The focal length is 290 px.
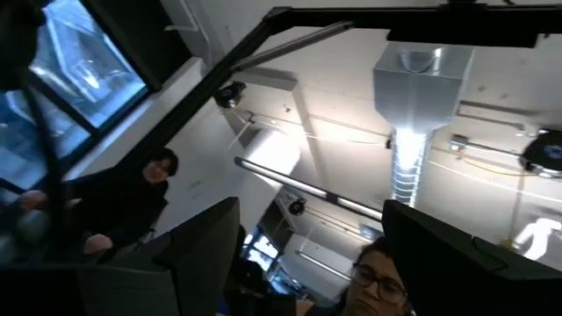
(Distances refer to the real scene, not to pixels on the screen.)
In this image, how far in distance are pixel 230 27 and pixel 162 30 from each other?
0.937 metres

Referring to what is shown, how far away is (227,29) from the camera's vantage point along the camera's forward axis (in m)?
3.029

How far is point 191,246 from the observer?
68 millimetres

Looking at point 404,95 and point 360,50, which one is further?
point 360,50

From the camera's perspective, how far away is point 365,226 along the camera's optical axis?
465.8 cm

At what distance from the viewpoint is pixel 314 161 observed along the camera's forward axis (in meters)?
4.091

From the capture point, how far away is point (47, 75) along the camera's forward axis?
106.39 inches

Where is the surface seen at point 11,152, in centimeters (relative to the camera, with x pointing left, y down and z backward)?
(254.7, -8.1, -263.7)

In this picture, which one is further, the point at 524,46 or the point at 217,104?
the point at 217,104

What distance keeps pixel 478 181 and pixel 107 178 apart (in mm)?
3294

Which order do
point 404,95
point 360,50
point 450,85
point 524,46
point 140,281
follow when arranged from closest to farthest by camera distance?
point 140,281
point 524,46
point 450,85
point 404,95
point 360,50

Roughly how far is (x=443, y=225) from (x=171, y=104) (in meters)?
3.723

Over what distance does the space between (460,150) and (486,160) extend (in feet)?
0.770

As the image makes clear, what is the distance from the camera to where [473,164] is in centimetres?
272.7

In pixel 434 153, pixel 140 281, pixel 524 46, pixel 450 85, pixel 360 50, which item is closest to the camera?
pixel 140 281

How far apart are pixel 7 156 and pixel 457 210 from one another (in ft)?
15.652

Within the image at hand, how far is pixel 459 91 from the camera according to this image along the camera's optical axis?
5.814 feet

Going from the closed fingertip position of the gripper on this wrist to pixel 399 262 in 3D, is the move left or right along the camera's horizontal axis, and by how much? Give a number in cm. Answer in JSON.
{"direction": "right", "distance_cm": 2.8}

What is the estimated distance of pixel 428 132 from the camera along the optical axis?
2.222 m

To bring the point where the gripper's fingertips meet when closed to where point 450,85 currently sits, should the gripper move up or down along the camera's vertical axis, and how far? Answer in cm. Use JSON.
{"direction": "up", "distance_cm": 49.0}

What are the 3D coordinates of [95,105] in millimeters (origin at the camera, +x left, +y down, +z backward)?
(2065, -605, -3088)

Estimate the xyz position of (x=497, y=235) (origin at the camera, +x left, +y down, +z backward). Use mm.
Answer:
(-2533, 886, -3332)

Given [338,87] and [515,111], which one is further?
[338,87]

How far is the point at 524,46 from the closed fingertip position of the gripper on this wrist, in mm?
627

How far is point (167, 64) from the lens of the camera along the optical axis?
3499mm

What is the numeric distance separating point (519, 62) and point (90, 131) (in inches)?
152.95

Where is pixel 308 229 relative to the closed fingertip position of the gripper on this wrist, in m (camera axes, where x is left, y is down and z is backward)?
(-0.515, 1.422, -5.867)
